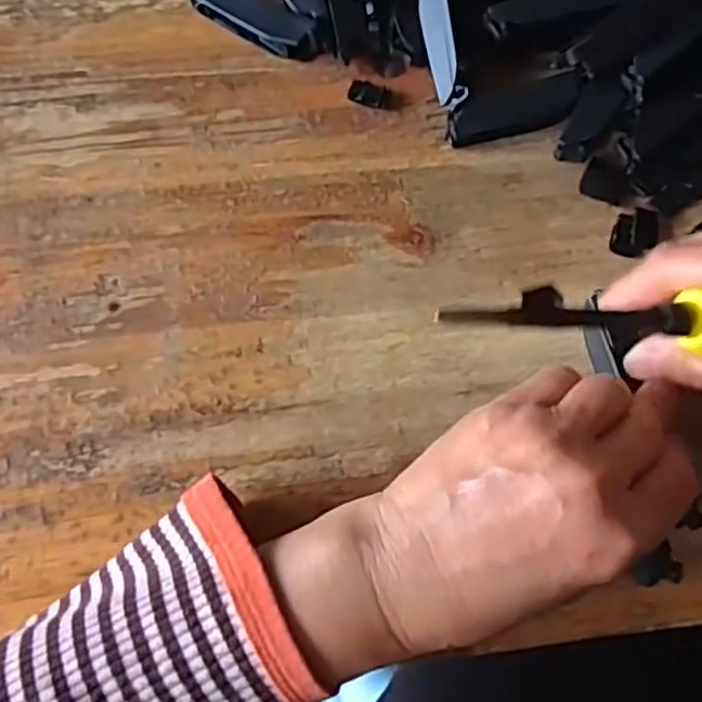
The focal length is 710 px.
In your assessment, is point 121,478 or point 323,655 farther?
point 121,478

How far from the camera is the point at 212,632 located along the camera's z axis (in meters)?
0.237

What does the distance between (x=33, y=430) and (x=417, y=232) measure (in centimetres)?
18.6

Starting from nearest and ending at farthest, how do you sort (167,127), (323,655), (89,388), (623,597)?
1. (323,655)
2. (623,597)
3. (89,388)
4. (167,127)

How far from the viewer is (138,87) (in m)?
0.353

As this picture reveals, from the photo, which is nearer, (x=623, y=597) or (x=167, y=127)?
(x=623, y=597)

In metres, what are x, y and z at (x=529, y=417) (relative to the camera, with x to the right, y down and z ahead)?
(0.059, 0.021, 0.234)

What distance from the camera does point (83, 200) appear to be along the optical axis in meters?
0.336

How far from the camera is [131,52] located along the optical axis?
0.358 meters

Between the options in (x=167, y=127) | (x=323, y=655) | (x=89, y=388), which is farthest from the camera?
(x=167, y=127)

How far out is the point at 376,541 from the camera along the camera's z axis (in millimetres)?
240

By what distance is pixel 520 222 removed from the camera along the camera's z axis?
0.331m

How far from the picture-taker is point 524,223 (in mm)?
330

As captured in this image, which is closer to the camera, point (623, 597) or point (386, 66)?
point (623, 597)

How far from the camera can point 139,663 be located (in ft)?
0.777

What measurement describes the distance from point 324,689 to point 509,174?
230 mm

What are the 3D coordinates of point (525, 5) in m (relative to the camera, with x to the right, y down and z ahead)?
(0.084, -0.166, 0.322)

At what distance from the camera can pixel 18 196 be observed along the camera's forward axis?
33.9cm

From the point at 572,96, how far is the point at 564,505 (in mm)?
205

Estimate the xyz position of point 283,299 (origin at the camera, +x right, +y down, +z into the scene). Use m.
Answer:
(-0.030, -0.024, 0.322)

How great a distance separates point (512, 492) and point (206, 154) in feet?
0.713

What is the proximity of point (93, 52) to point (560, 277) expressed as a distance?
260mm

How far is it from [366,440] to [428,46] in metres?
0.191
